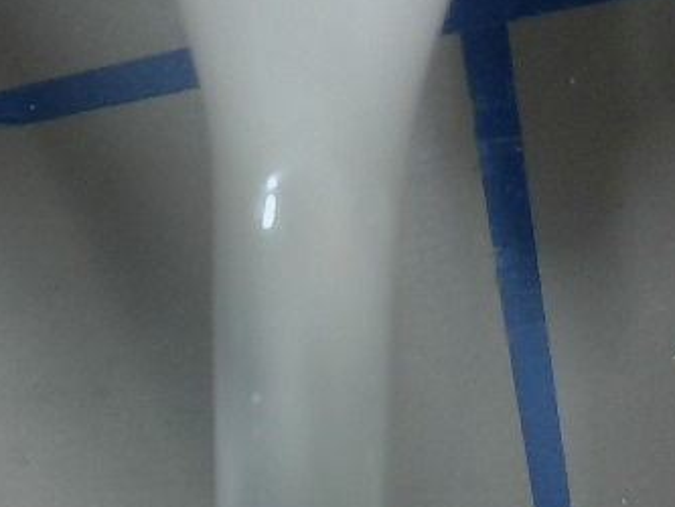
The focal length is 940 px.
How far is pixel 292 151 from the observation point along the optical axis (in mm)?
111

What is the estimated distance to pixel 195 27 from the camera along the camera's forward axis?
11.5 cm

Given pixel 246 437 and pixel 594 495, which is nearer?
pixel 246 437

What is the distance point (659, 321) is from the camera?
235 mm

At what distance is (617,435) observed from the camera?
25.2 centimetres

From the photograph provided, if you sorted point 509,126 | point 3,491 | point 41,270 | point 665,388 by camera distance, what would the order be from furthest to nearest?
point 3,491 > point 41,270 > point 665,388 > point 509,126

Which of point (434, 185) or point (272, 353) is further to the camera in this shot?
point (434, 185)

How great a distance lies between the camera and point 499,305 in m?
0.24

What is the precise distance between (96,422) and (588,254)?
15.4cm

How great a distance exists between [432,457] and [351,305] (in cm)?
16.2

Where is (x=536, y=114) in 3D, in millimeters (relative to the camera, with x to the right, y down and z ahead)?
(43, -30, 219)

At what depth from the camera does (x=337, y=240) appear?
0.11 m

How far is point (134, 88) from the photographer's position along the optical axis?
0.23m

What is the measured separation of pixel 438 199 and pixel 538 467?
0.08 m

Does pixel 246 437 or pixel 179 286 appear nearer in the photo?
pixel 246 437

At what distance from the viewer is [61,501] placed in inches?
12.02

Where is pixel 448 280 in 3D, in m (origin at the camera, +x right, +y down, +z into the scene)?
(0.028, 0.007, 0.241)

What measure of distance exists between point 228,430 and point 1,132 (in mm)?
158

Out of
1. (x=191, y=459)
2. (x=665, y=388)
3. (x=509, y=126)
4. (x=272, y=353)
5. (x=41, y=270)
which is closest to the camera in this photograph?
(x=272, y=353)

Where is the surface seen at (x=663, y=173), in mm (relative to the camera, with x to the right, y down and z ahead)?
(71, -17, 220)

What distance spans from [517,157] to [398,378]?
0.07 m

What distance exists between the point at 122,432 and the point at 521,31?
16.5 cm

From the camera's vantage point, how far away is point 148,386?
276 millimetres
